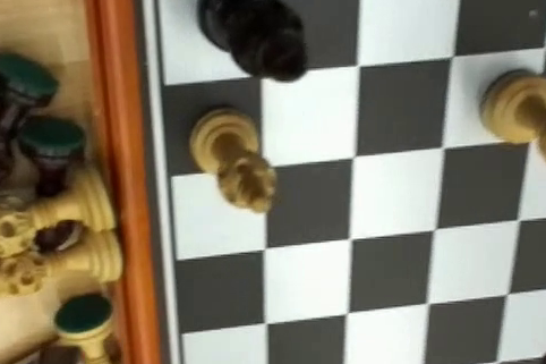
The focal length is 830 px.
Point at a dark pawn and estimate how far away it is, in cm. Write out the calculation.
Location: (250, 23)
Endpoints: (230, 53), (281, 2)
Apparent size = √((281 − 230)² + (53 − 2)²) = 72 px
Actual size ≈ 2.3 cm
Depth = focal length × actual size / apparent size = 830 × 2.3 / 72 = 26.5 cm
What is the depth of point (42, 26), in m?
0.330
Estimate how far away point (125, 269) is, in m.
0.367
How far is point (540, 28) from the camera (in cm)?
33.8
